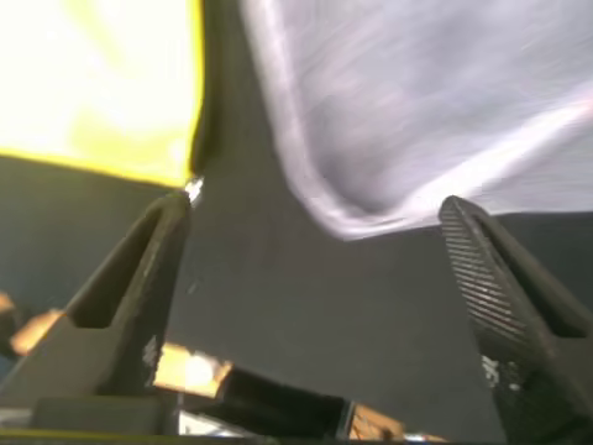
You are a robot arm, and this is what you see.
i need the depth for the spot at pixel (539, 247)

The depth of the spot at pixel (539, 247) is 0.254 m.

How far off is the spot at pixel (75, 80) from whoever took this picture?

From the viewpoint of this photo, the spot at pixel (75, 80) is 0.293 m away.

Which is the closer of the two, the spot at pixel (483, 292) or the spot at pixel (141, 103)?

Looking at the spot at pixel (483, 292) and the spot at pixel (141, 103), the camera sits closer to the spot at pixel (483, 292).

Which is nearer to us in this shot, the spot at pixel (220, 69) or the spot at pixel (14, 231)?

Of the spot at pixel (220, 69) and the spot at pixel (14, 231), nearest the camera position is the spot at pixel (220, 69).

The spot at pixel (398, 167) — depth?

The camera sees the spot at pixel (398, 167) at a depth of 0.253 m.

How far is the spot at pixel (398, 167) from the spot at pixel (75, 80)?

In the real scene, the spot at pixel (398, 167) and the spot at pixel (75, 80) are separated by 0.243 m, point to point.

